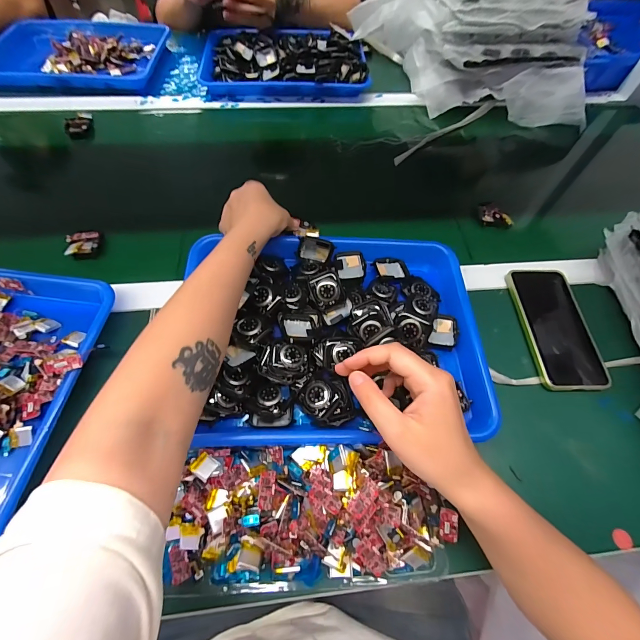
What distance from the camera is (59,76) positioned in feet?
2.03

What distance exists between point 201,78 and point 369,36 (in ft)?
1.30

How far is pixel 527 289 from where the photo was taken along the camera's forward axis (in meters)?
0.54

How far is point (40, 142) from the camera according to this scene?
3.721 ft

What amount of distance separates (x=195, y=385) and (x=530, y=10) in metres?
0.82

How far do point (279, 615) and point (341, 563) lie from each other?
189 millimetres

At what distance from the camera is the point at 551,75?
0.61 m

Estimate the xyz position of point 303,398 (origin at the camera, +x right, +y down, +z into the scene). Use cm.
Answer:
(-1.6, 7.7, 32.2)

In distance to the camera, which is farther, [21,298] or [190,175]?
[190,175]

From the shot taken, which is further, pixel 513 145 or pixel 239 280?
pixel 513 145

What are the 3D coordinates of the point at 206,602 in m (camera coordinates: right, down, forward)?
(-0.093, 0.231, 0.271)

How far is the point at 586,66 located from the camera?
62.4cm

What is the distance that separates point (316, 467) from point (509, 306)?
314 millimetres

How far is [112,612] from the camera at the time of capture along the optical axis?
14.0 centimetres

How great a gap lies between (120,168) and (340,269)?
1262 mm

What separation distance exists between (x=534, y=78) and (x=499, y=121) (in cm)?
7.9

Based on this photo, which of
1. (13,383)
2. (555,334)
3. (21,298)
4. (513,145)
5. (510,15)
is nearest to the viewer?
(13,383)

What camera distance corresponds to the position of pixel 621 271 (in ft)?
1.35

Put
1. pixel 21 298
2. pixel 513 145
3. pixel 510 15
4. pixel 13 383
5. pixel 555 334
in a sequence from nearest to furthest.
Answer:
pixel 13 383 < pixel 21 298 < pixel 555 334 < pixel 510 15 < pixel 513 145

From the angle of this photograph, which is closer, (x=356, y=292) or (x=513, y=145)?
(x=356, y=292)

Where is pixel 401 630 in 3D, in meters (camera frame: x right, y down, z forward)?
(0.098, 0.370, 0.396)

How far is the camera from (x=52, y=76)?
2.034 ft

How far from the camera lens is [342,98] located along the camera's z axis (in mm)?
646
